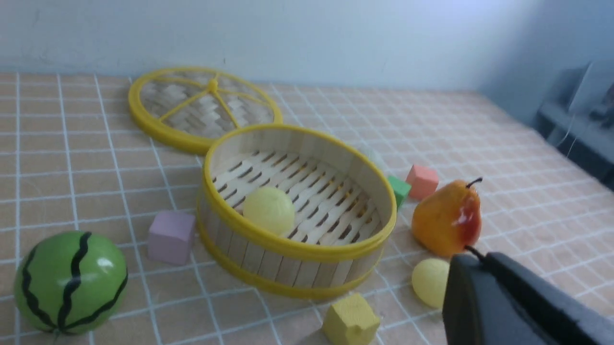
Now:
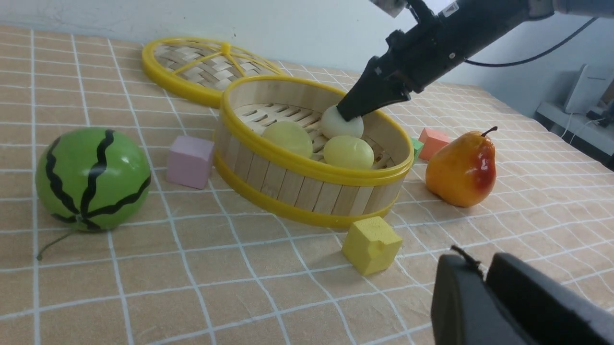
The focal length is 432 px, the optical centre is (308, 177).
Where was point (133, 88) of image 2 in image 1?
[119, 140]
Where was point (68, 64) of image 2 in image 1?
[54, 117]
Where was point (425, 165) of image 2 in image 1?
[413, 207]
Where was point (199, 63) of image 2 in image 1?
[186, 105]
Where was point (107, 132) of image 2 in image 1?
[82, 240]
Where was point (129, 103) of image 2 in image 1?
[114, 161]
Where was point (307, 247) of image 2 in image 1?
[287, 328]
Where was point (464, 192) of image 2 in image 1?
[449, 244]
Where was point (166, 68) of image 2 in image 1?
[152, 115]
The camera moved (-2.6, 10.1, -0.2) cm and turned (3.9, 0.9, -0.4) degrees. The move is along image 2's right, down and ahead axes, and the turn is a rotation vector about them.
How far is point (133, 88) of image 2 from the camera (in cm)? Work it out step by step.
Match in image 1: (119, 140)
Lens distortion: small
With the camera's turn undone = (119, 140) rotated by (-3.9, -0.9, 0.4) degrees = (112, 168)
Shift in y = 168 - 88 = 80 px
Pixels from centre = 168 - 177 = -9 px
Depth = (focal length · move down - pixels from centre · move ahead) / shift = (432 · 10.1 - (-9) · (-0.2)) / 80 = (4363.2 - 1.8) / 80 = 4361.4 / 80 = 54.5 cm
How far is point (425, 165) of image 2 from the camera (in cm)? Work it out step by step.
Match in image 1: (413, 207)
Lens distortion: small
With the camera's turn undone = (413, 207) rotated by (-3.9, -0.9, 0.4) degrees = (406, 237)
Shift in y = 237 - 165 = 72 px
Pixels from centre = 237 - 177 = 60 px
Depth = (focal length · move down - pixels from centre · move ahead) / shift = (432 · 10.1 - 60 · (-0.2)) / 72 = (4363.2 - (-12)) / 72 = 4375.2 / 72 = 60.8 cm
